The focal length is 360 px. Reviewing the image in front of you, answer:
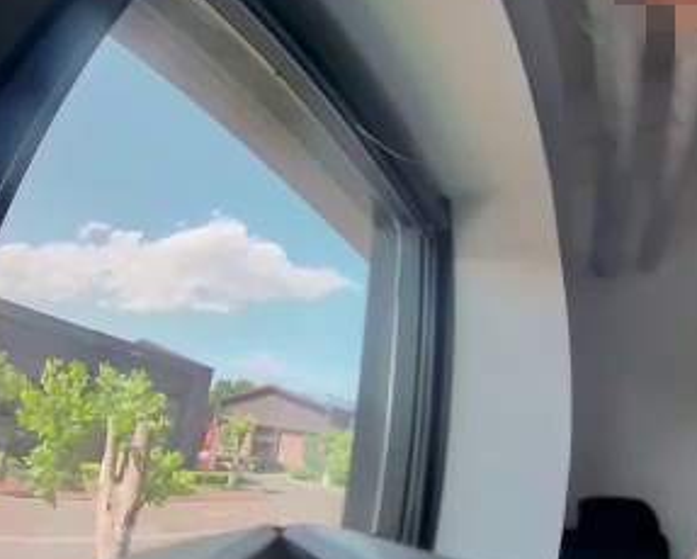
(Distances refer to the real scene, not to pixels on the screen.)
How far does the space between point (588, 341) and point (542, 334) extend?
102.9 cm

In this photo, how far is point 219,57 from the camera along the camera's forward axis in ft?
1.721

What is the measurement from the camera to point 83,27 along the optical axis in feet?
0.748

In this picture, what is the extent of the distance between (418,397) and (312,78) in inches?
23.66

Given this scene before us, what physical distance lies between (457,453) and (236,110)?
2.486 ft

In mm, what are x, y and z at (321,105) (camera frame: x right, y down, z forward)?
(-34, -275, 576)

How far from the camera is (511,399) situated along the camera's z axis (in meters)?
0.708

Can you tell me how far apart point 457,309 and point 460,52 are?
0.511 metres

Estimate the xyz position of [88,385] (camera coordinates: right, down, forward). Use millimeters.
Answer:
(-266, 103, 306)

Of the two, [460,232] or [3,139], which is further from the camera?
[460,232]

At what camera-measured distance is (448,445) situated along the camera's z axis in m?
0.718

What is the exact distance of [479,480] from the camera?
66.2 centimetres

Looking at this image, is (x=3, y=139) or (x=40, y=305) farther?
(x=40, y=305)

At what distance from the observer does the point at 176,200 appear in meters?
0.461

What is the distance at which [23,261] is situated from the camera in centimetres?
27.1

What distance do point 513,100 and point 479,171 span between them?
0.661ft

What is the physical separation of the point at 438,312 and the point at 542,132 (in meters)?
0.444

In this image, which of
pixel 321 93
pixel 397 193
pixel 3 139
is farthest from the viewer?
pixel 397 193

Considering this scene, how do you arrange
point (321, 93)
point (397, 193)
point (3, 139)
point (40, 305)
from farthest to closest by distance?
point (397, 193) > point (321, 93) > point (40, 305) > point (3, 139)

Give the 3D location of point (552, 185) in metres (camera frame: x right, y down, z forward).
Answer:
(0.491, -0.232, 0.877)

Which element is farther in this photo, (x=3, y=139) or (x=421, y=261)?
(x=421, y=261)

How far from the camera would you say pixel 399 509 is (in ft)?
2.106

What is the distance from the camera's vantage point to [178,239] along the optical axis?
1.494ft
